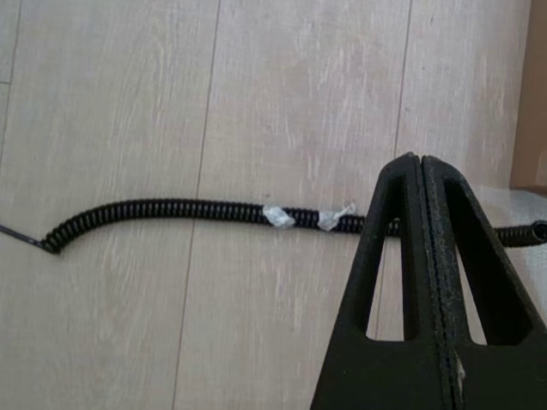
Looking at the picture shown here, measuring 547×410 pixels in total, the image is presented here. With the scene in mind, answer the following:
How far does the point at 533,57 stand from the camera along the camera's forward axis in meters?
0.57

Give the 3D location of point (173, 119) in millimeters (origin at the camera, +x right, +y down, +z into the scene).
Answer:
(-104, -93, 632)

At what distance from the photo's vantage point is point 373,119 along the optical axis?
61.1 centimetres

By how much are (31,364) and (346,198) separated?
0.38m

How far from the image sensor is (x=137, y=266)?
0.64 m

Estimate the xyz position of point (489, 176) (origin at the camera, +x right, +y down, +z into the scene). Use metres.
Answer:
(0.243, -0.032, 0.598)

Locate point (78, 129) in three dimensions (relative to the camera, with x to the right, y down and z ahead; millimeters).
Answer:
(-203, -82, 641)

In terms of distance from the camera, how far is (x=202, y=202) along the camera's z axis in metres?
0.62

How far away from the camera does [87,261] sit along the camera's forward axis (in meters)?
0.64

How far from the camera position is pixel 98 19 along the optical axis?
63.8 centimetres

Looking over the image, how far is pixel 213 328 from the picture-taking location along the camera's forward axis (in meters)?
0.63

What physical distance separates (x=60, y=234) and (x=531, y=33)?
0.55 meters

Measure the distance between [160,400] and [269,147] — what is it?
29.8 cm

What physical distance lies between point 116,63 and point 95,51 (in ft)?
0.08

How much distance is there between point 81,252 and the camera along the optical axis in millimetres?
642

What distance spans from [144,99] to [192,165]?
87mm

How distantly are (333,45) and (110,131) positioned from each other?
259 millimetres

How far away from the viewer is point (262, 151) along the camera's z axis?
2.045 feet
